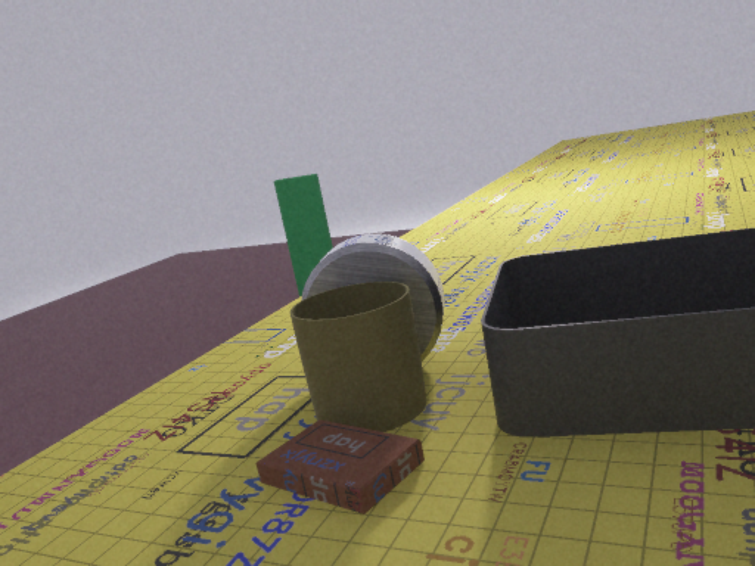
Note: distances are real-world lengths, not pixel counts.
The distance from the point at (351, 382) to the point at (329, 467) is 51 mm.
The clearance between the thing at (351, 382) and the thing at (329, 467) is 5 mm.
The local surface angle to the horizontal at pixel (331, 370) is 89 degrees.
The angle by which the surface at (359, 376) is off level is 89 degrees.
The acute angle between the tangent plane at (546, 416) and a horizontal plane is 90 degrees.
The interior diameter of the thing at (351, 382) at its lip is 61 mm.
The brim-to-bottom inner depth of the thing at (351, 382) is 56 mm.
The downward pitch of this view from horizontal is 14 degrees.
